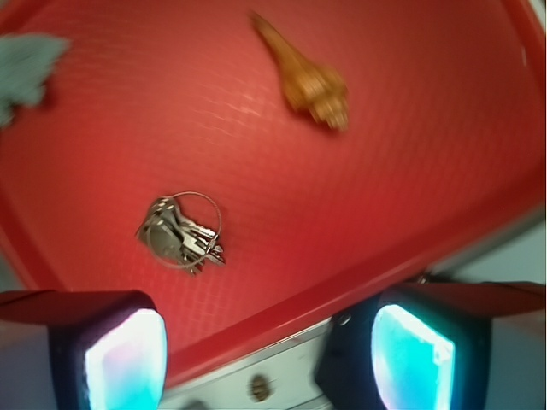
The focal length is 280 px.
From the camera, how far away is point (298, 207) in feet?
0.644

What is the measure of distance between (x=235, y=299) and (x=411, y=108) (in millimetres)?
182

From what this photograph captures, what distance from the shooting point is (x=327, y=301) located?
0.197m

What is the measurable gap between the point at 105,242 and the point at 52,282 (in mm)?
57

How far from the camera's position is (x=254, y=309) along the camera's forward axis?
213 millimetres

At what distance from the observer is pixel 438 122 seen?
0.184 m

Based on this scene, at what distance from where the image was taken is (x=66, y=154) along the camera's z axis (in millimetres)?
188

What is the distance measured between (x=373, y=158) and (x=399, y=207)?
40 millimetres

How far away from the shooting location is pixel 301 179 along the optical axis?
0.192 metres

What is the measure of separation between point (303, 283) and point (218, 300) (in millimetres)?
65

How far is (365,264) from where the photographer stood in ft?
0.665

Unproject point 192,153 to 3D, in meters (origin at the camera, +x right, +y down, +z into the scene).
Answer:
(-0.045, -0.037, 0.188)

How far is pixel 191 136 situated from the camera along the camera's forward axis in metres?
0.186

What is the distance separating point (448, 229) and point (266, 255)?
0.132 meters

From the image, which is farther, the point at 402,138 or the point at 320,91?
the point at 402,138

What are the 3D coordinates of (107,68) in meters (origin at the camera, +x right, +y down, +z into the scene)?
(-0.100, -0.092, 0.177)

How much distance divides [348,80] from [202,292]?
17.9 cm

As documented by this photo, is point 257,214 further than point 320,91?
Yes

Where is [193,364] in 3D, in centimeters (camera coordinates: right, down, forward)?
(-5.1, 11.9, 21.1)

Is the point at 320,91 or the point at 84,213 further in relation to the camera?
the point at 84,213

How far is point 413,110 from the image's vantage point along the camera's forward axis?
0.182 m
